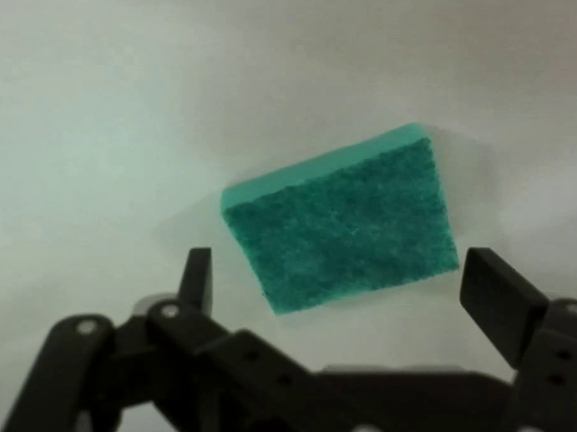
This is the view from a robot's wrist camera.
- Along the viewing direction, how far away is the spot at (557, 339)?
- That's 10.1 centimetres.
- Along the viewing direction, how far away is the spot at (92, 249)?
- That's 20.5 centimetres.
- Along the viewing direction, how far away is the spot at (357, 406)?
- That's 7.7 centimetres.
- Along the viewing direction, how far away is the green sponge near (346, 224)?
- That's 19.0 centimetres.
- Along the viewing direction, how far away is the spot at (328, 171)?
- That's 18.0 centimetres.
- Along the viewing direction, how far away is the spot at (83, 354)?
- That's 9.4 centimetres.
